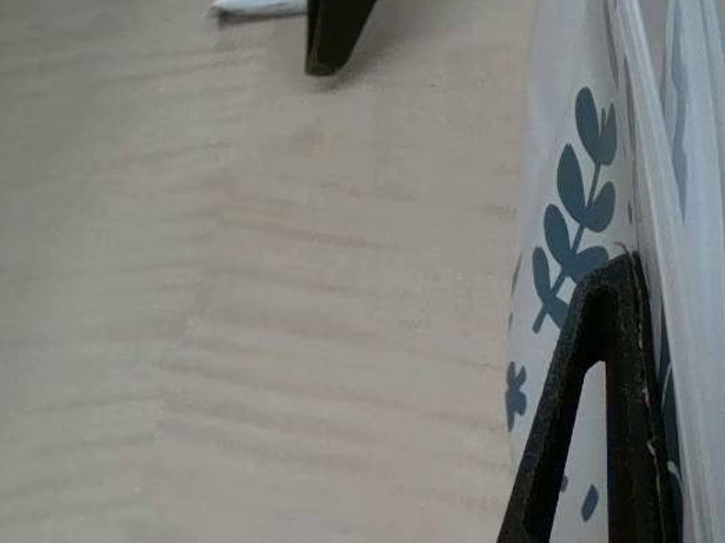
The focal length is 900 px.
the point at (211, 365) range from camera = 29.0 cm
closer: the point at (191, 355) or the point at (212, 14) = The point at (191, 355)
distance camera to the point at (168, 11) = 38.3 cm
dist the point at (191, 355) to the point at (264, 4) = 14.4 cm
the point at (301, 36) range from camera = 35.4 cm
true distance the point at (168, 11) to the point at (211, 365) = 16.1 cm
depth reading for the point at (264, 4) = 36.2 cm
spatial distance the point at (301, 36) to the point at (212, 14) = 4.1 cm
